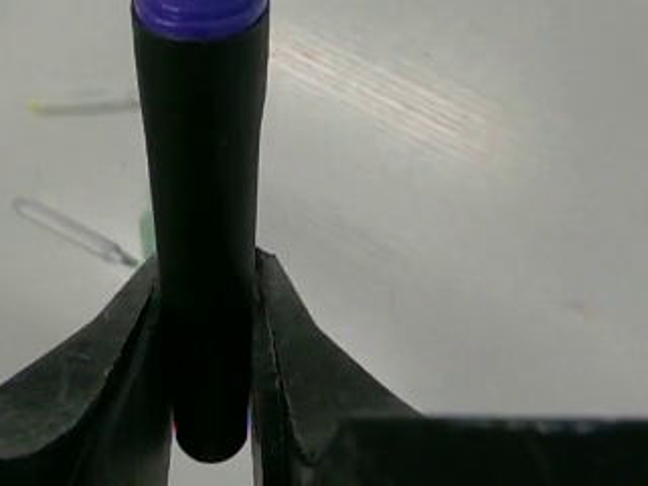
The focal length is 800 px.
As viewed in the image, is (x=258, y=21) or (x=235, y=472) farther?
(x=235, y=472)

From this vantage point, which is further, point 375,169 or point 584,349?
point 375,169

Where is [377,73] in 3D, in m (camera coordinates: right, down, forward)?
(0.032, -0.102, 0.476)

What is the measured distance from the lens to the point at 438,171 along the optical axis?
1.512 feet

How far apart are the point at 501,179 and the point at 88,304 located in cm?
29.3

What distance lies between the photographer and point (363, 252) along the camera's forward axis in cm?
47.6

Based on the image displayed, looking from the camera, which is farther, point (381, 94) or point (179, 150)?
point (381, 94)

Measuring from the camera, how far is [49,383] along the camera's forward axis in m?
0.085

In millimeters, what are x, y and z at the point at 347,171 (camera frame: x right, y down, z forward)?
(13, -44, 482)

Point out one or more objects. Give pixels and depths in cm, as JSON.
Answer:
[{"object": "black pen", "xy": [201, 158], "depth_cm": 9.6}]

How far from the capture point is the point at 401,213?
18.42 inches

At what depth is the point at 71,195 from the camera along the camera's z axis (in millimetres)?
560

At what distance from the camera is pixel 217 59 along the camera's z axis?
0.087 meters

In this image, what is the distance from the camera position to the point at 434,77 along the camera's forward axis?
1.519 ft

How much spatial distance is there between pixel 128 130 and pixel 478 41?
0.802 ft

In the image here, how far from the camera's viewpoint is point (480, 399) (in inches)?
17.62

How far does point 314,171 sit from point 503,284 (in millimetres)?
129

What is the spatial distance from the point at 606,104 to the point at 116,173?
0.317 m
